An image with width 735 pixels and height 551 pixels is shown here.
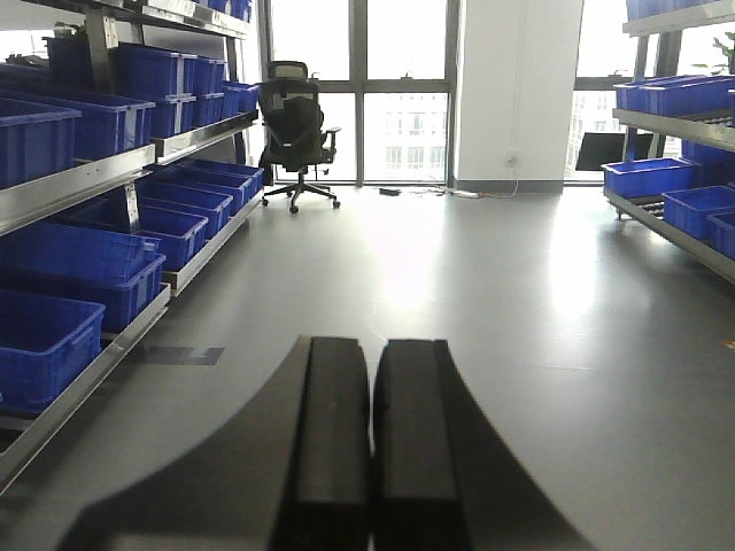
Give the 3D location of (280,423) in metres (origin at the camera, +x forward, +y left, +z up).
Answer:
(0.086, 0.011, -0.026)

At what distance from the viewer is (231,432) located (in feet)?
0.278

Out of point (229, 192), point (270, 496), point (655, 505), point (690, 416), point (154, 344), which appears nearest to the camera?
point (270, 496)

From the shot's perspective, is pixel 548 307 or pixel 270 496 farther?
pixel 548 307

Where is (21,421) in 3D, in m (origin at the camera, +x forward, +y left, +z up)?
(1.343, 0.763, -0.401)

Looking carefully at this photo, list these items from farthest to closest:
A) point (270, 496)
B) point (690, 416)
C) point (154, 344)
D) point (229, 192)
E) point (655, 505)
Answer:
point (229, 192)
point (154, 344)
point (690, 416)
point (655, 505)
point (270, 496)

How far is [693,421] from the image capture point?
1.661m

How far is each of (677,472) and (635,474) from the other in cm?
10.7

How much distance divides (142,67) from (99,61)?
165mm

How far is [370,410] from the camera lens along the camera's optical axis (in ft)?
0.322

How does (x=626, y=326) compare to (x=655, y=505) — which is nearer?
(x=655, y=505)

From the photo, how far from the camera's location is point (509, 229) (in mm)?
3508

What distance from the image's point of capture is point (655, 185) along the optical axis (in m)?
3.250

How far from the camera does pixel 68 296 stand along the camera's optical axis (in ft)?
5.605

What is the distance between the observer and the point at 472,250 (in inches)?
122.77

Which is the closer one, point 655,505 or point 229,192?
point 655,505

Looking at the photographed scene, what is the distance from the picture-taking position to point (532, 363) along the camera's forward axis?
198.3 centimetres

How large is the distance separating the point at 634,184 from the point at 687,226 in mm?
705

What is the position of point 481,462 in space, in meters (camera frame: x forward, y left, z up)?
(0.080, -0.018, -0.030)

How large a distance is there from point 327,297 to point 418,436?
7.996 feet

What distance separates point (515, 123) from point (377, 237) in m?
1.565

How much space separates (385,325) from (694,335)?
115.9 cm

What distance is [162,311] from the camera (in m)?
2.044
